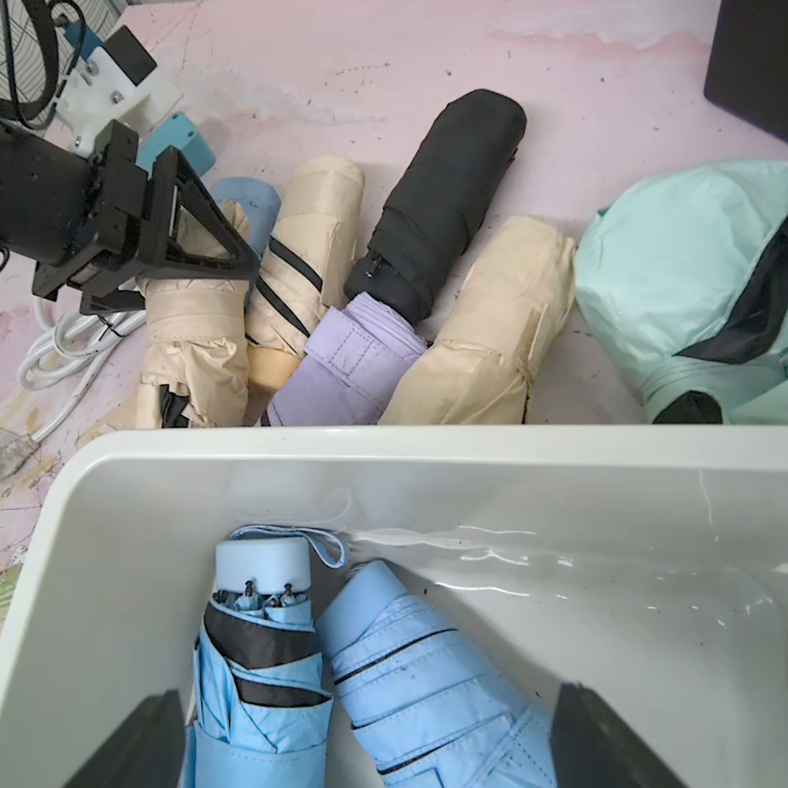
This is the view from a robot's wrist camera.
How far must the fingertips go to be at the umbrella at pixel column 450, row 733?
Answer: Approx. 15.6 centimetres.
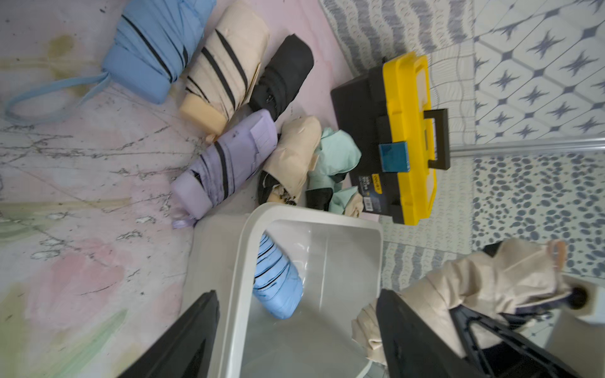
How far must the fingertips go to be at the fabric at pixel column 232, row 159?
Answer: Approx. 20.5 centimetres.
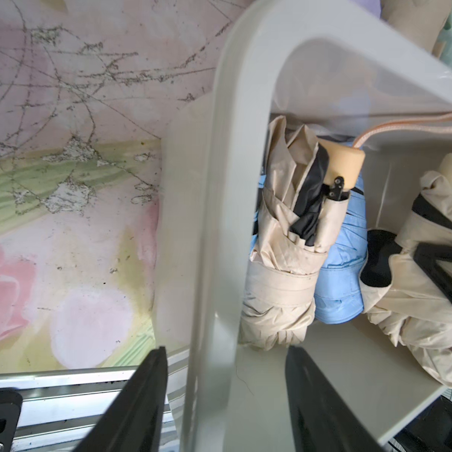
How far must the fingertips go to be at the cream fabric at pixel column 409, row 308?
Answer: Approx. 20.7 centimetres.
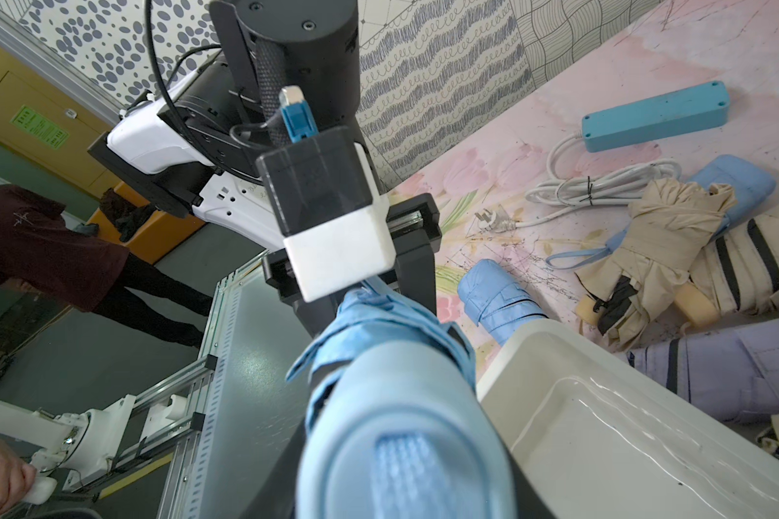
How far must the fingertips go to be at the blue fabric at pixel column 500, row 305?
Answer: Approx. 36.2 centimetres.
